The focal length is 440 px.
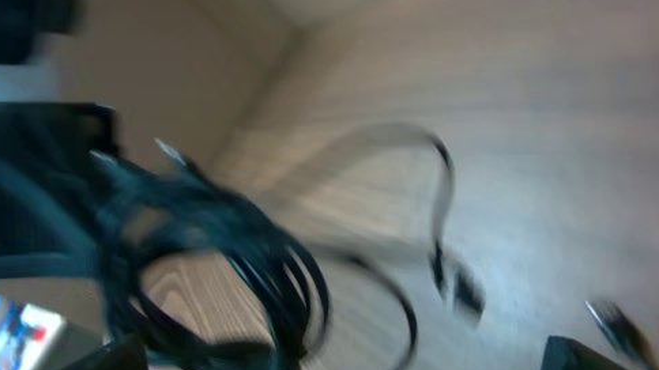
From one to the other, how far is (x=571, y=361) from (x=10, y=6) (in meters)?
0.217

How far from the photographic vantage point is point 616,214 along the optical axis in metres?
0.265

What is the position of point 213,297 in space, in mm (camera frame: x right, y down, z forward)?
(-163, 159, 627)

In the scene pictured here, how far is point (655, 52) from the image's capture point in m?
0.305

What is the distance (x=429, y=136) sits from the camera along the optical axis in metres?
0.450

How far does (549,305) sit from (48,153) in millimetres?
276

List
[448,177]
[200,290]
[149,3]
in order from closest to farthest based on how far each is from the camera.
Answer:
[448,177] < [200,290] < [149,3]

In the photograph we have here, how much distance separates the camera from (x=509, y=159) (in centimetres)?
35.4

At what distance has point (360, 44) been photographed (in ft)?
2.340

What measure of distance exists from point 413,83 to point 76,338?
192.1 centimetres

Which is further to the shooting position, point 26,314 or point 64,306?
point 26,314

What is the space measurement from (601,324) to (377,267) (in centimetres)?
19.7

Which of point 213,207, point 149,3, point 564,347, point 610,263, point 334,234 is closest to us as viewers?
point 564,347

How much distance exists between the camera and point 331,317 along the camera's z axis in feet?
1.364

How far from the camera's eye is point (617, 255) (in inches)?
9.92

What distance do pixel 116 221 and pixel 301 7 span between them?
0.853 m

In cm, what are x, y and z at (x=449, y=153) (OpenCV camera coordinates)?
(11.4, -3.0, 41.3)

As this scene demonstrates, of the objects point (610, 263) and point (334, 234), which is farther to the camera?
point (334, 234)

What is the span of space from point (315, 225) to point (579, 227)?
0.304 m

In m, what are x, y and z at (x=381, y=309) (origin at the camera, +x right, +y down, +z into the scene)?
(0.045, 0.106, 0.372)

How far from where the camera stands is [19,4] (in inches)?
6.91

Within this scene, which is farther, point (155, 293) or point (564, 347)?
point (155, 293)

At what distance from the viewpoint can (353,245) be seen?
448 millimetres
